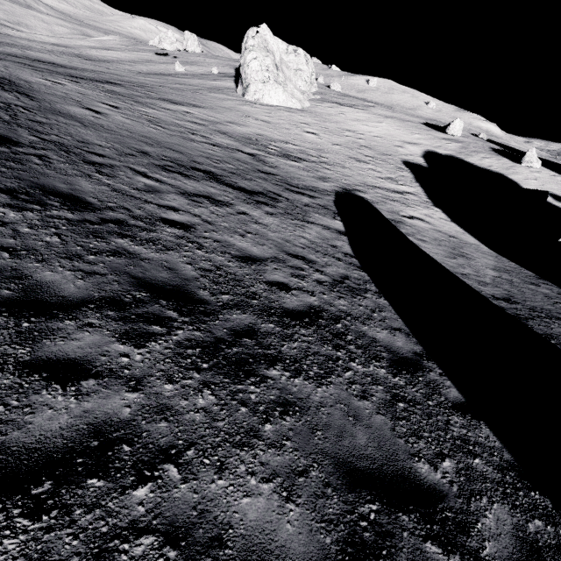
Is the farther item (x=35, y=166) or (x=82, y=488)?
(x=35, y=166)

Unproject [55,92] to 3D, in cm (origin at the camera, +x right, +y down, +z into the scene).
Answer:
(-1241, -1038, 1548)

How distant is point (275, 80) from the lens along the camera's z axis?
33844 mm

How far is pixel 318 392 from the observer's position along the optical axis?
12.9 ft

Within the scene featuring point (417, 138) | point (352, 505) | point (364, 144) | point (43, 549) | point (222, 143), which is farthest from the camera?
point (417, 138)

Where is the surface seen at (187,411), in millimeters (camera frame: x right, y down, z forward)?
(-1017, 1428, 3057)

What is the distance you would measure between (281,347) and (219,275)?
2189 mm

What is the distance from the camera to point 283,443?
309 centimetres

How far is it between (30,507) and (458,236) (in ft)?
62.2

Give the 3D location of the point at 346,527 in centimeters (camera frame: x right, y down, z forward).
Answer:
(61, 229, 260)

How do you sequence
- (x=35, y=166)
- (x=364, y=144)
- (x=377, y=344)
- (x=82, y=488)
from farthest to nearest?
(x=364, y=144) > (x=35, y=166) > (x=377, y=344) > (x=82, y=488)

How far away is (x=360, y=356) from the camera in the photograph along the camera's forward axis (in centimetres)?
503

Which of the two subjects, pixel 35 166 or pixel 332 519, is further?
pixel 35 166

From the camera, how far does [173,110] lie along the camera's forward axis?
68.9ft

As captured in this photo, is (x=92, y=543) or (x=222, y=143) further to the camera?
(x=222, y=143)

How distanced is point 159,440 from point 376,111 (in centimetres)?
4712

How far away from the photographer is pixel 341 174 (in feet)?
65.0

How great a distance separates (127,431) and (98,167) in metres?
8.72

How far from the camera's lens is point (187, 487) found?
2453 millimetres

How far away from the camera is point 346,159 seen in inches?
917

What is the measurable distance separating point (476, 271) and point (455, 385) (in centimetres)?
917

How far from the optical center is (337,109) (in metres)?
35.9

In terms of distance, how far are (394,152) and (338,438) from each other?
3024 cm
